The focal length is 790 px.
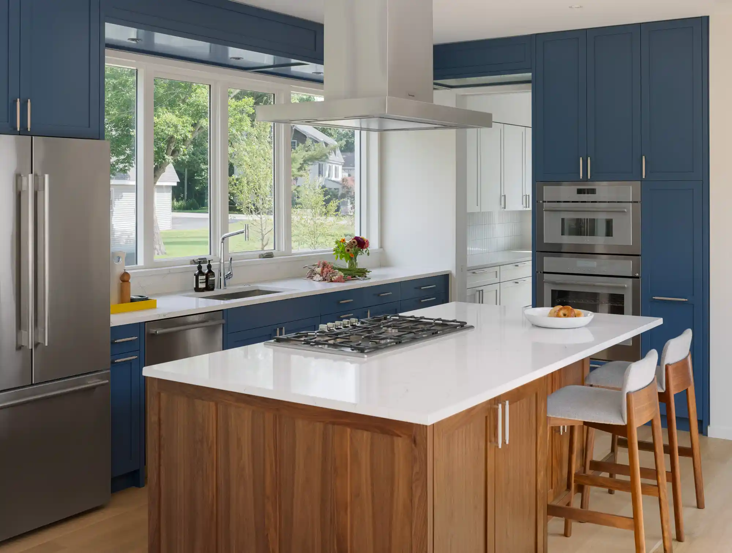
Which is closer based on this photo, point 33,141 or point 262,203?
point 33,141

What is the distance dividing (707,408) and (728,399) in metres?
0.14

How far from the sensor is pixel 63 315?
3.64m

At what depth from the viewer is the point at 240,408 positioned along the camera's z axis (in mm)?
2723

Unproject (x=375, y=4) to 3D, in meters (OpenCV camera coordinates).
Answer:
(0.04, -1.20, 3.47)

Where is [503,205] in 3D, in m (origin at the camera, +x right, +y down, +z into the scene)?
(1.30, -0.67, 7.41)

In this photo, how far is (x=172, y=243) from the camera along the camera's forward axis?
523cm

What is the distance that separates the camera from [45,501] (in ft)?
12.0

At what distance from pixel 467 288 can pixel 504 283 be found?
77cm

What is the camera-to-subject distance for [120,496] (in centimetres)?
413

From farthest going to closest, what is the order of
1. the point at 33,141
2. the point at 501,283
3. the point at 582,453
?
the point at 501,283
the point at 582,453
the point at 33,141

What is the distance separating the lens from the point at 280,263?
235 inches

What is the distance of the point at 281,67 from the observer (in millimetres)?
5668

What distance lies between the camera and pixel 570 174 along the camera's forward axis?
5.69 metres

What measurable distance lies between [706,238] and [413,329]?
2.66m

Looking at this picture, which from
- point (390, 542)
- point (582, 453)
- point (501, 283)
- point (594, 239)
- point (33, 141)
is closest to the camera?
point (390, 542)

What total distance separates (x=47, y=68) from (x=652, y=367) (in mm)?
3003

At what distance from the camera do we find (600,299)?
5648mm

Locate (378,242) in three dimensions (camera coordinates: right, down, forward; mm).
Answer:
(112, -304, 6953)

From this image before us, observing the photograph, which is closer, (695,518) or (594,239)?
(695,518)

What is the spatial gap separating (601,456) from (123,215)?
3293 millimetres

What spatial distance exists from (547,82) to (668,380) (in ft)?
9.37

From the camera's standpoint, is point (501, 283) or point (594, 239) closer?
point (594, 239)
